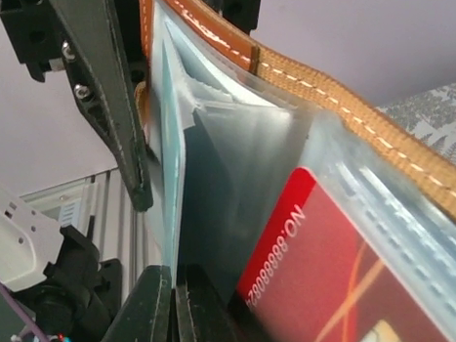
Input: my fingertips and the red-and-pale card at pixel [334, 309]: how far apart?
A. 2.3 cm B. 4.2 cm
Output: B.
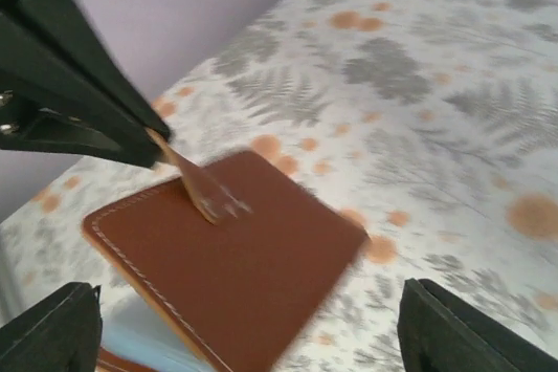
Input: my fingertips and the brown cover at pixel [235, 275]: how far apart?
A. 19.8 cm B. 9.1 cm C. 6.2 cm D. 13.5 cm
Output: C.
